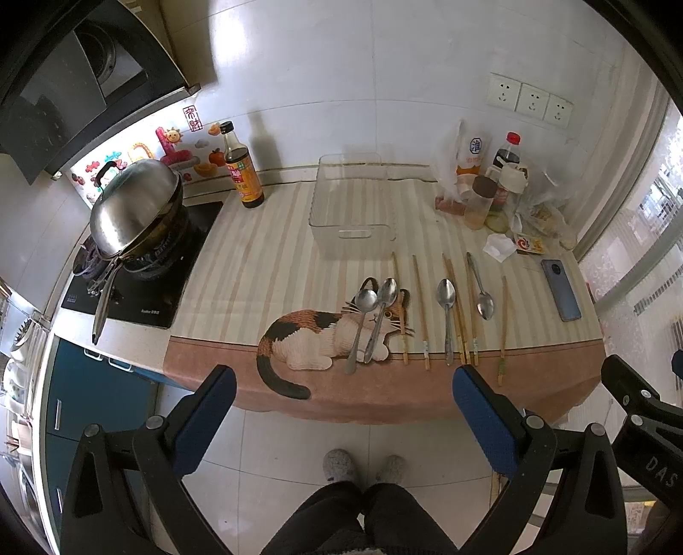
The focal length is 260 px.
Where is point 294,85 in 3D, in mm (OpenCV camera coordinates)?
(-111, -436, 404)

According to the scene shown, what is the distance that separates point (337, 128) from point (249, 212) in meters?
0.299

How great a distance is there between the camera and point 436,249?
50.0cm

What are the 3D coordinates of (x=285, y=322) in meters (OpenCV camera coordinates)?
(-0.109, 0.050, 0.448)

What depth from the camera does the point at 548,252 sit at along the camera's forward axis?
470 mm

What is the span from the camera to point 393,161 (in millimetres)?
595

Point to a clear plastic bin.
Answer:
(352, 205)

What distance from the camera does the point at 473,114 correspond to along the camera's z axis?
1.444 feet

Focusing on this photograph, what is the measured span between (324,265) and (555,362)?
498 mm

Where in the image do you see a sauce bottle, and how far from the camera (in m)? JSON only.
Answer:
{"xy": [243, 171], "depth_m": 0.508}

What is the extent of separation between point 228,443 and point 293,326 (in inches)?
38.45

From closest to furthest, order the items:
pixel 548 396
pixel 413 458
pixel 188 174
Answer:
pixel 548 396 → pixel 188 174 → pixel 413 458

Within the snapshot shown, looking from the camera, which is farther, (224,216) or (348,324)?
(224,216)

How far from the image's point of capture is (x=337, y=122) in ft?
1.633

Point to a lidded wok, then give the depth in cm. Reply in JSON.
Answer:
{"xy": [137, 209], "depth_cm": 37.5}

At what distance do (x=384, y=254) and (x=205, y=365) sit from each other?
1.293 ft

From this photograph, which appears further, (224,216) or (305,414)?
(224,216)

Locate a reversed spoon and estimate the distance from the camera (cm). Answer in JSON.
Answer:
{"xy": [480, 284], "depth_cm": 45.2}

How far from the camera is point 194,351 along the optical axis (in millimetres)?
426

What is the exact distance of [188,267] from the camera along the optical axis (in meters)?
0.521

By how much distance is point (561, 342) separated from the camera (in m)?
0.383
